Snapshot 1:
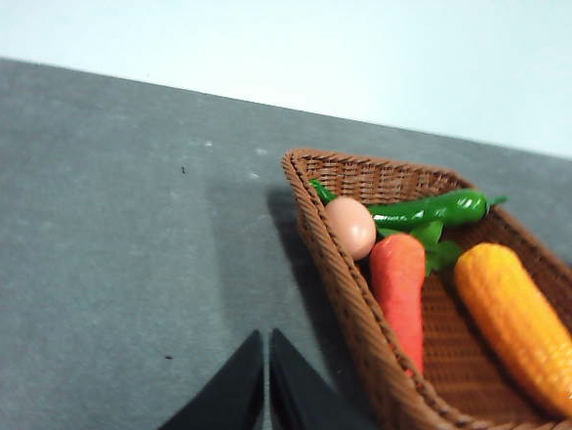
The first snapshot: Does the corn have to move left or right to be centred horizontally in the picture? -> Left.
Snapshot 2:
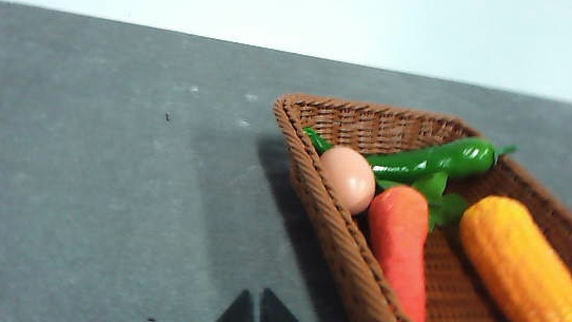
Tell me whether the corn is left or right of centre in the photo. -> Right.
